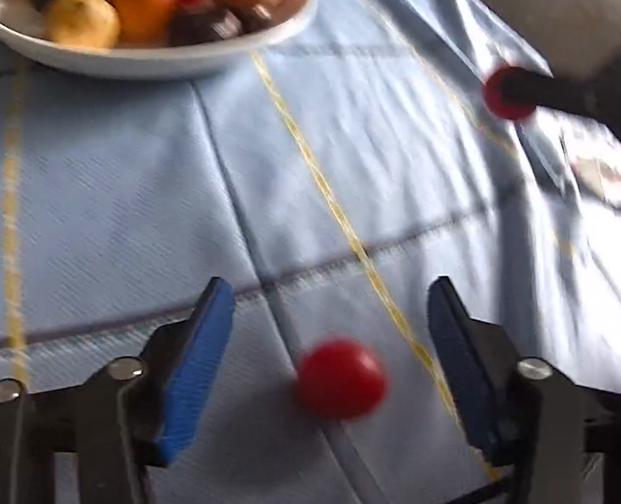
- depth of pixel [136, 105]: 0.211m.
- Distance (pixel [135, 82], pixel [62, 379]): 0.168m.
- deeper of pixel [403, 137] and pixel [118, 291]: Pixel [403, 137].
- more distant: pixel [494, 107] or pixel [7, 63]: Pixel [7, 63].
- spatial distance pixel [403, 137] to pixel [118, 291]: 0.199m.
